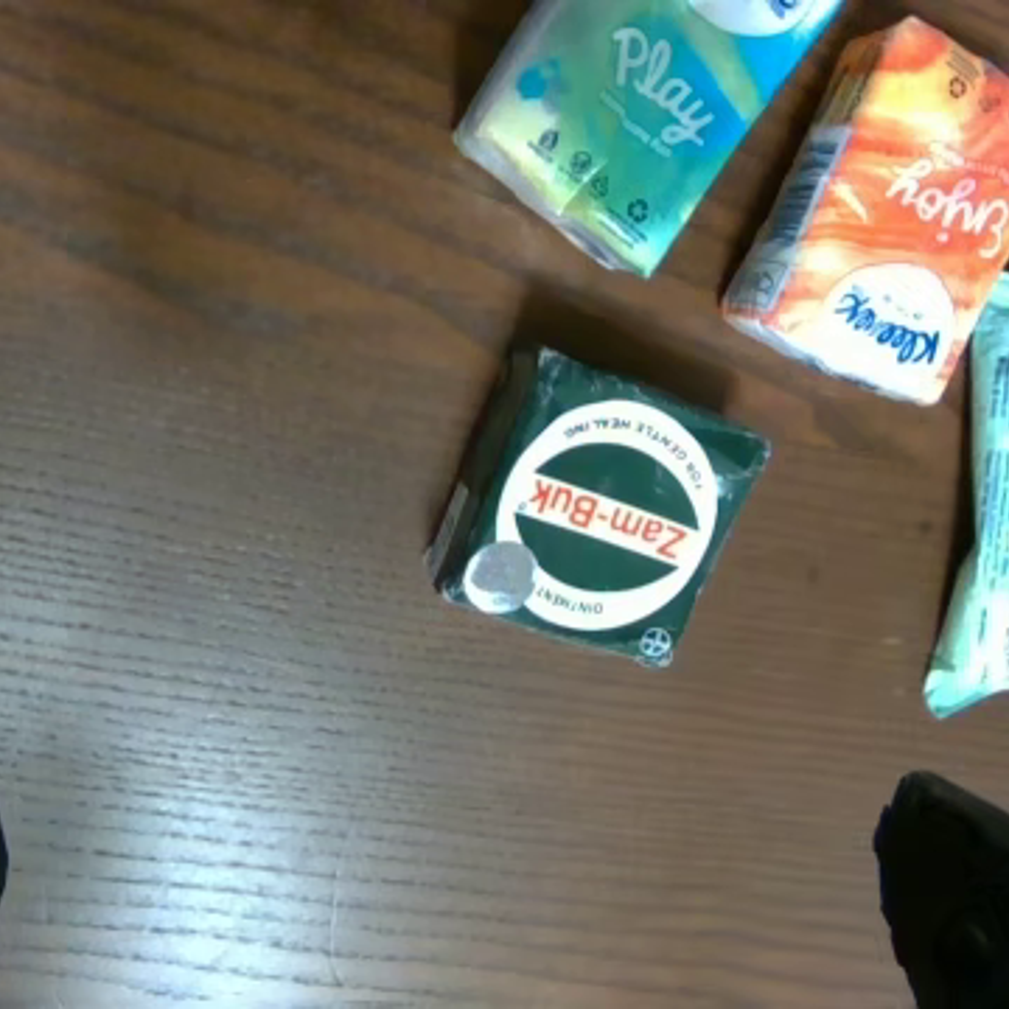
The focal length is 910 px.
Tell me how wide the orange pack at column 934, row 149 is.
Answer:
That'd be about 5.3 centimeters.
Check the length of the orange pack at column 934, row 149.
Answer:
That's around 7.5 centimeters.
